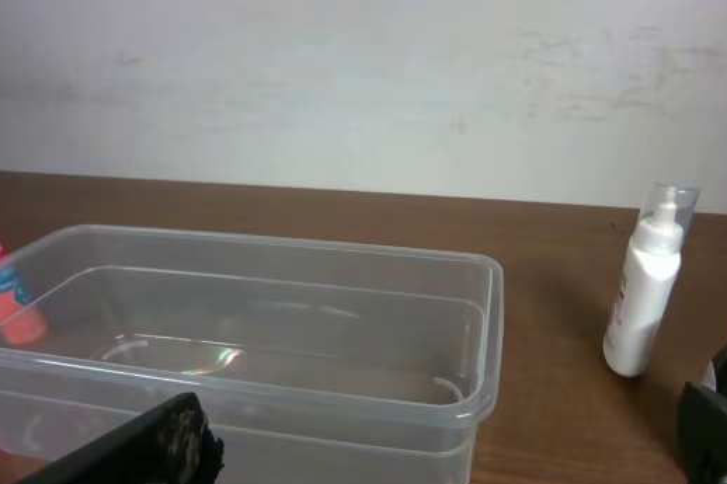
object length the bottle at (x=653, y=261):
13.8 cm
